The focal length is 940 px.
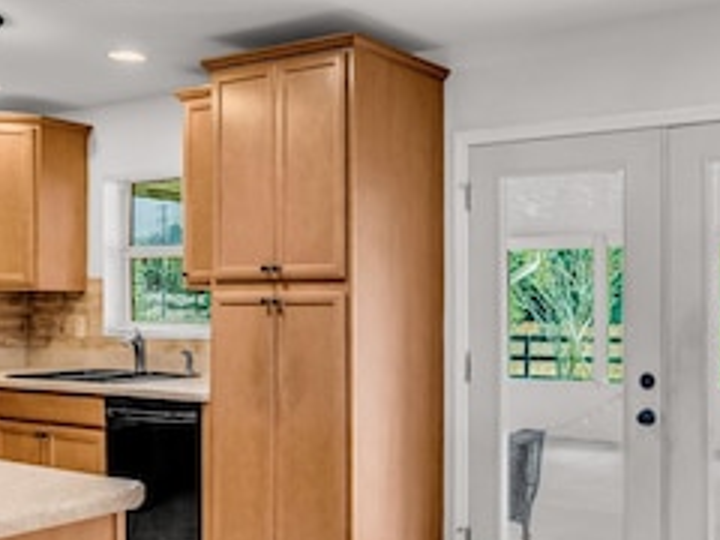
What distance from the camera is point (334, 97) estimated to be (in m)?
3.77

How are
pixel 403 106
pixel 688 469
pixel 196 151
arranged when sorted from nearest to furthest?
pixel 688 469
pixel 403 106
pixel 196 151

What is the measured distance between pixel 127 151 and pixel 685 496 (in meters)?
3.68

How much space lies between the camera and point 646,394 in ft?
11.3

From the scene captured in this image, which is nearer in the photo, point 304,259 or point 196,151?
point 304,259

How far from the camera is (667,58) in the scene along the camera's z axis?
3.48 metres

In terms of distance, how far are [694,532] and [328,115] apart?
6.98 feet

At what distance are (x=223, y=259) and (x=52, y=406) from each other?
1.30 metres

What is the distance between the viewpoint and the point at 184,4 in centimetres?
372

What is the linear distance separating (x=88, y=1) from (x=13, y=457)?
2.39 meters

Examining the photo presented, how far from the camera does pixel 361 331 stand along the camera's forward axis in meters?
3.71

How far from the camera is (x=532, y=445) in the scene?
151 inches

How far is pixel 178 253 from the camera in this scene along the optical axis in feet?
17.9

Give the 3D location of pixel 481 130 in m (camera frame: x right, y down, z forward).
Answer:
(0.53, -0.59, 4.01)

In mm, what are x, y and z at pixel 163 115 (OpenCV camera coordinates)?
(-1024, -824, 5428)

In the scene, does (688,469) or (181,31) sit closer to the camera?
(688,469)

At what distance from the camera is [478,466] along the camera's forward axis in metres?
3.96

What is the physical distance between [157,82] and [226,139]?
106 cm

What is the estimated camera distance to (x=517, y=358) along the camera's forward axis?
3881 mm

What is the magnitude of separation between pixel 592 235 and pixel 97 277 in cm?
318

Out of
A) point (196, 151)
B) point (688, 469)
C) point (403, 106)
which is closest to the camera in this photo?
point (688, 469)

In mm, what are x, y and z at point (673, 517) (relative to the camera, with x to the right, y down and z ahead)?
(1183, 935, 3357)

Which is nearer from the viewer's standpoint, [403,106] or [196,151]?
[403,106]
